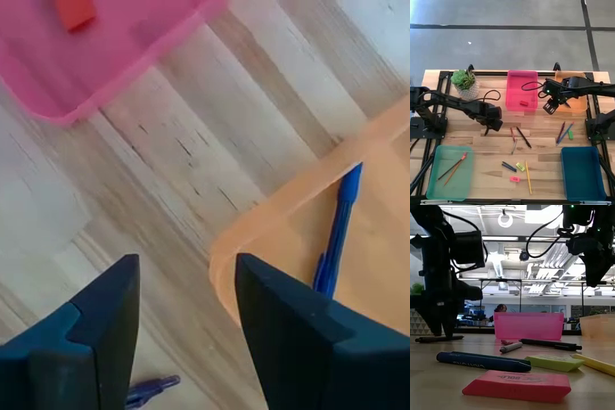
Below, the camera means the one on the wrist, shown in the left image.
I'd like the distance from the camera to the blue pen @ 337,228. Use cm. Digits only. 26.6
The point at 136,150 is how far from the blue pen @ 337,228 in cm? Digits only. 14.7
Is the point at 339,197 further away from the camera than the point at 54,46? Return a boolean. True
Depth estimate for the point at 374,57, please. Use cm. Digits only. 26.7
Does the point at 136,150 or the point at 257,331 sit farther from the camera? point at 136,150
How far is the point at 391,379 from the point at 374,57 in cm? Digits only. 26.4
Estimate the distance that separates the point at 399,198 and the point at 54,46. Use cm. Digits only. 25.7
Report the depth value at the point at 391,379. Use cm. Digits only. 5.1
